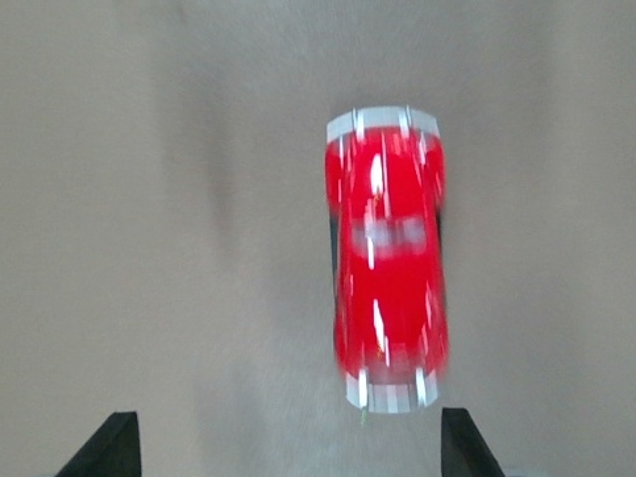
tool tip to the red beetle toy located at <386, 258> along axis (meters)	0.007
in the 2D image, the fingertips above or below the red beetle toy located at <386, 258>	below
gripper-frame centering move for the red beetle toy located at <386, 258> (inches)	1.2 right, 2.0 up
